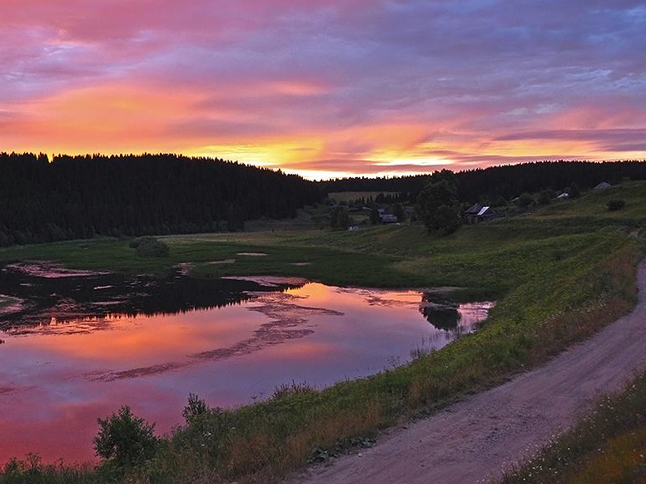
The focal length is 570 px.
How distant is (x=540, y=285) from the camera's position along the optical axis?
50.1 metres

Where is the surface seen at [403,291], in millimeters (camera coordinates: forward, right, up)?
(60951, 8343, -5209)

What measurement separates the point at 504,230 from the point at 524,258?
17002 mm

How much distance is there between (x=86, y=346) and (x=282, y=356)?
45.2 ft

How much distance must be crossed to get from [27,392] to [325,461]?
2028cm

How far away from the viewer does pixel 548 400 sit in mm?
17572

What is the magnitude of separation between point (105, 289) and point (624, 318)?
2120 inches

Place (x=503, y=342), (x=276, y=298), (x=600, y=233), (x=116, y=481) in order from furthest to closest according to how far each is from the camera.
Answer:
(x=600, y=233) → (x=276, y=298) → (x=503, y=342) → (x=116, y=481)

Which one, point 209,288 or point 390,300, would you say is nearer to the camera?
point 390,300

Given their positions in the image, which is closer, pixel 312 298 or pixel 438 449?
pixel 438 449

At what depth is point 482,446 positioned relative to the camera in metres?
14.3

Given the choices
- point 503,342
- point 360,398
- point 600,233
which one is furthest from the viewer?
point 600,233

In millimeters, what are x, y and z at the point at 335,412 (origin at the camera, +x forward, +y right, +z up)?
(17052, 345, -5059)

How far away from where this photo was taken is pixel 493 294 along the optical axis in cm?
5565

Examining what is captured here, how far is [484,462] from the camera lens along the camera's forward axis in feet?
44.1

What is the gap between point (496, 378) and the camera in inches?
779

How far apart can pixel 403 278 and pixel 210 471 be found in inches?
2184

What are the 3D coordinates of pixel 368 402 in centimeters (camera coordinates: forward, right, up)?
(1747, 133, -483)

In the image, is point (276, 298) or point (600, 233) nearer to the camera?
point (276, 298)

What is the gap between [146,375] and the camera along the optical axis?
3021cm

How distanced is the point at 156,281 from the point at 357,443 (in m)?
61.0

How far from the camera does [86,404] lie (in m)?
25.7

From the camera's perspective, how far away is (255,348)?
3577 centimetres
